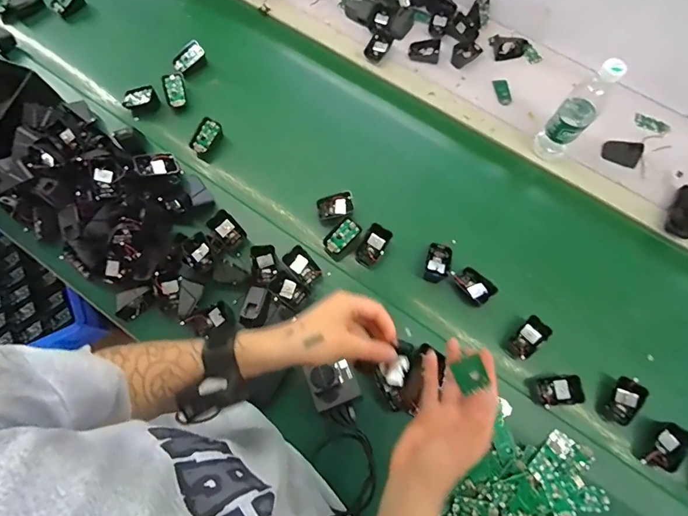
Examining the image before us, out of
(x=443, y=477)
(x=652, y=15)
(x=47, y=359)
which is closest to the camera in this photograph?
(x=47, y=359)

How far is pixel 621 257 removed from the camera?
2.598 ft

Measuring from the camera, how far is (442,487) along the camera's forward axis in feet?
1.292

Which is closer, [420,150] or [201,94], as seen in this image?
[201,94]

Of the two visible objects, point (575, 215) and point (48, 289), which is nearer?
point (575, 215)

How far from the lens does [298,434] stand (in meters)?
0.672

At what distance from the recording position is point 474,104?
34.07 inches

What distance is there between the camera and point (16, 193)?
0.751 m

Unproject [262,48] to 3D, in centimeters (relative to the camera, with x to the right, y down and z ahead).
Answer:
(-19.0, -49.2, 95.3)

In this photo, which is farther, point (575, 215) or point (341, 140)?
point (341, 140)

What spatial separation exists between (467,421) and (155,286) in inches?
22.25

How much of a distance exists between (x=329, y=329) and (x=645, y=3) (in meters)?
0.938

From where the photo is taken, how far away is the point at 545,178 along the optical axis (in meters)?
0.888

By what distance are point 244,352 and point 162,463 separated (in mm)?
148

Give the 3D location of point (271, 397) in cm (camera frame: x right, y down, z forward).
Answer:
(-11.9, 22.6, 70.2)

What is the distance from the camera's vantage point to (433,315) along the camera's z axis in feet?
2.496

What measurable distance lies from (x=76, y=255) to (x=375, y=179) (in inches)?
25.96

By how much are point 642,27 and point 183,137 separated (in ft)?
3.211

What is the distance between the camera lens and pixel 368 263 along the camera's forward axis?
2.499ft

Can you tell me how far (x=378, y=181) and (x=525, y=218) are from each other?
0.352 meters

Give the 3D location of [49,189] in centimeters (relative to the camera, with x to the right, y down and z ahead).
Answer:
(-51.7, -12.1, 72.9)

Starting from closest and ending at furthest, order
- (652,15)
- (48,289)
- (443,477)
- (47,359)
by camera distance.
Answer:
1. (47,359)
2. (443,477)
3. (652,15)
4. (48,289)

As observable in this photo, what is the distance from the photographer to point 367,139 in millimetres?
1017
